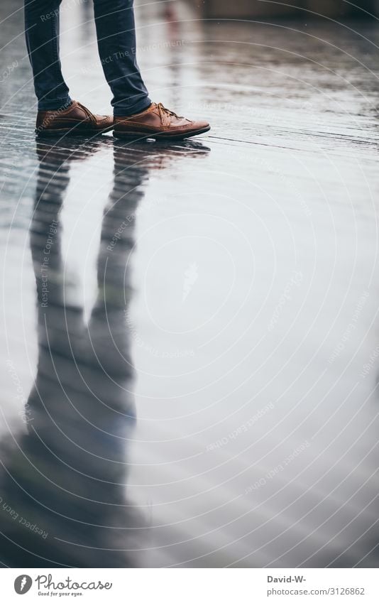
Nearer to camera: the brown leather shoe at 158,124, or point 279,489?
point 279,489
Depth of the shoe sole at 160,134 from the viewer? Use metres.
around 3.64 metres
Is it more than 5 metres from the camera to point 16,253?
no
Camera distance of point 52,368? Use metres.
around 2.43 metres
